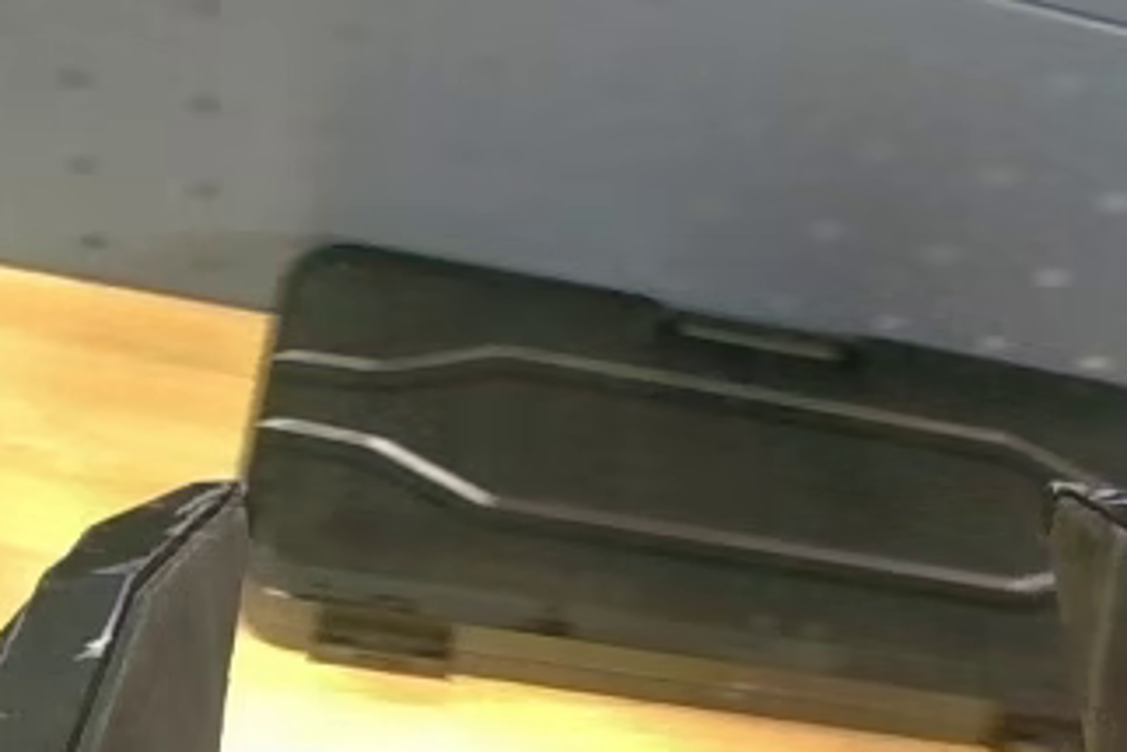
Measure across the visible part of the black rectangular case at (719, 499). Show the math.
Real span ~ 8.0 cm
Edges: (683, 703), (750, 324)
Apparent span = sqrt((750 - 683)**2 + (703 - 324)**2) = 385 px
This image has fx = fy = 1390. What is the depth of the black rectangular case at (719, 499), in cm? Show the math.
Depth = focal length * real span / apparent span = 1390 * 8.0 / 385 = 28.9 cm
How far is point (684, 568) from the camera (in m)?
0.260
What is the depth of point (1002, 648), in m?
0.266
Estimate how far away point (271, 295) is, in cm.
30.0
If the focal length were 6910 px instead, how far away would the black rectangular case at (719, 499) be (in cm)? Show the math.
Depth = focal length * real span / apparent span = 6910 * 8.0 / 385 = 143.6 cm
